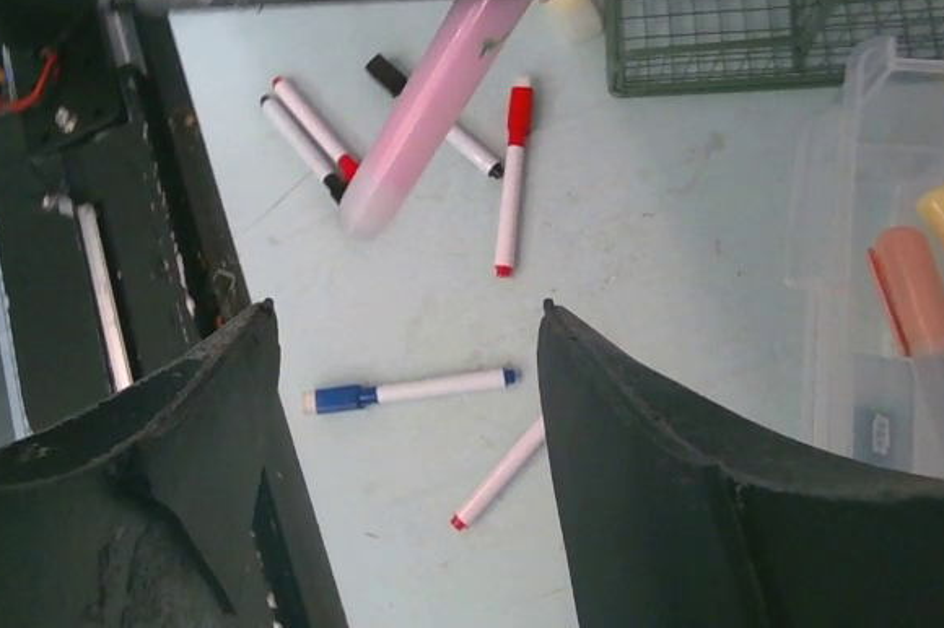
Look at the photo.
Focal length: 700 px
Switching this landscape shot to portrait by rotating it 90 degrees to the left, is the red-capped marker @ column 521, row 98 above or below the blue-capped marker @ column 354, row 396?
above
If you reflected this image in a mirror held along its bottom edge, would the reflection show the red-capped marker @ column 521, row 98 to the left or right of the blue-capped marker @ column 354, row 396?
right
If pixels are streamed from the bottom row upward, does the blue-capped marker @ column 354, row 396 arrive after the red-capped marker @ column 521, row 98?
no
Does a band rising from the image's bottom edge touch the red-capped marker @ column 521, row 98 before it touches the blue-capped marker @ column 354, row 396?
no
